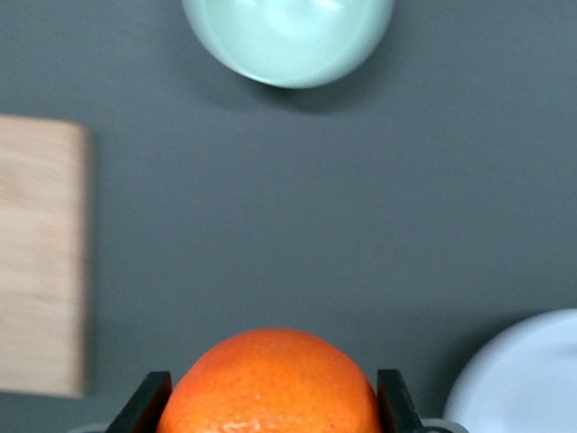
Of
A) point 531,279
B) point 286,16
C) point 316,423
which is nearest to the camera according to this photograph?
point 316,423

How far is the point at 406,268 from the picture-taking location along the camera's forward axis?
411 millimetres

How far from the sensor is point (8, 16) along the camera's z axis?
15.78 inches

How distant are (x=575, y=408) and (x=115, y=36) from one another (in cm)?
50.5

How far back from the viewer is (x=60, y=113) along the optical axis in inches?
16.07

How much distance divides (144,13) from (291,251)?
228 millimetres

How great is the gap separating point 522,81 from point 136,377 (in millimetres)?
418

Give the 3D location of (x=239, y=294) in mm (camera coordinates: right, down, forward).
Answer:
(-42, 68, 420)

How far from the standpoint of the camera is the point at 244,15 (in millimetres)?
378

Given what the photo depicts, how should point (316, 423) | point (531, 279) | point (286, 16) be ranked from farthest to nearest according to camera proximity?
1. point (531, 279)
2. point (286, 16)
3. point (316, 423)

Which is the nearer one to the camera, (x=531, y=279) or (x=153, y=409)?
(x=153, y=409)

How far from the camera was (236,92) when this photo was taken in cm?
39.9

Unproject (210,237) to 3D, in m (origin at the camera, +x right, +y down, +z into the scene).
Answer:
(-0.066, 0.018, 0.415)

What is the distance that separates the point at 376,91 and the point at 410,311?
0.622ft

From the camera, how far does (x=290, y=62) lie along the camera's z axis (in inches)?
14.80

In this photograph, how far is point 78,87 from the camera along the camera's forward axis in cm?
40.5

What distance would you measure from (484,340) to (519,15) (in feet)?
0.894

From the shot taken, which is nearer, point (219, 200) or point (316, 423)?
point (316, 423)

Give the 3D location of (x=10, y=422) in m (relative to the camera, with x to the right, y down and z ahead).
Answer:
(-0.257, 0.191, 0.447)

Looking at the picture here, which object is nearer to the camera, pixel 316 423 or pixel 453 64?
pixel 316 423

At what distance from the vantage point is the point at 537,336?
15.34 inches

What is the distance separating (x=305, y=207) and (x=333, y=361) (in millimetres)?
276

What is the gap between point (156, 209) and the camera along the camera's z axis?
1.360 feet
